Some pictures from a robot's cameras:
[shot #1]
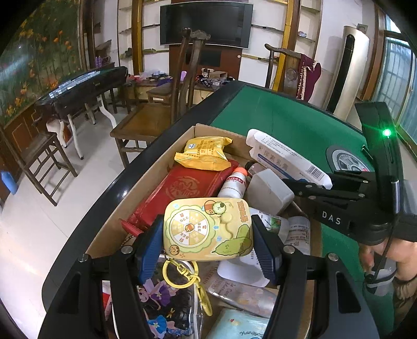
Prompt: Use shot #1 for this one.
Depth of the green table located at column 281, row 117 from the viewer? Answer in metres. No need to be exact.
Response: About 0.41 m from the camera.

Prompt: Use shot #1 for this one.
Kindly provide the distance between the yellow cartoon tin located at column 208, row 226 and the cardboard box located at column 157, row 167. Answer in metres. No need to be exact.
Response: I get 0.12 m.

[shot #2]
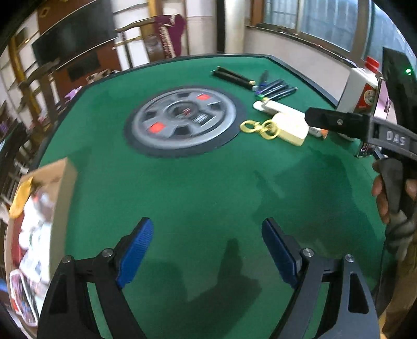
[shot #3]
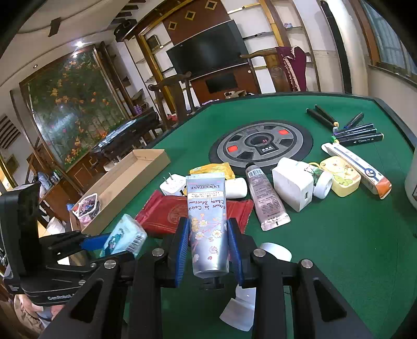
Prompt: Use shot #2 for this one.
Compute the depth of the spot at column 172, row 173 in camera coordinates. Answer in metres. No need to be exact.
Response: It's 0.20 m away.

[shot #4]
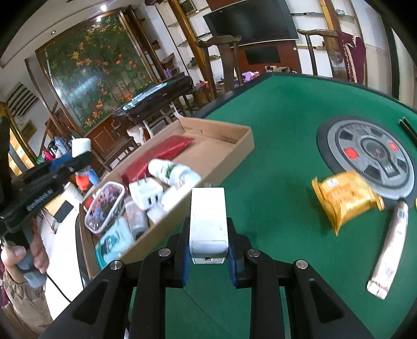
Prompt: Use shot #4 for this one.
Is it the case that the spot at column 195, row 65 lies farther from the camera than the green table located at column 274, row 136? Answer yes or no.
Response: Yes.

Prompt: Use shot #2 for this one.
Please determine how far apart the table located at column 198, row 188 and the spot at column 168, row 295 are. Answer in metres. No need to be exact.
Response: Around 0.12 m.

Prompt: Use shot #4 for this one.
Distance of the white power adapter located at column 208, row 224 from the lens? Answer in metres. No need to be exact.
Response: Estimated at 0.10 m.

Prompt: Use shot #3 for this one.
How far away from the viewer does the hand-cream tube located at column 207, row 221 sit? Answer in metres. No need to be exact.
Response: Somewhere near 0.12 m.

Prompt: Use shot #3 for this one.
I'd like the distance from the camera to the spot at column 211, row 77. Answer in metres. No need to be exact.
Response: About 2.15 m from the camera.

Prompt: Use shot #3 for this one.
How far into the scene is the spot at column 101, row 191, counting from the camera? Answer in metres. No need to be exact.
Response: Somewhere near 0.43 m.

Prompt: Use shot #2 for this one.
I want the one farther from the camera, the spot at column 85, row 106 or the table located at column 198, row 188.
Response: The spot at column 85, row 106 is the more distant one.

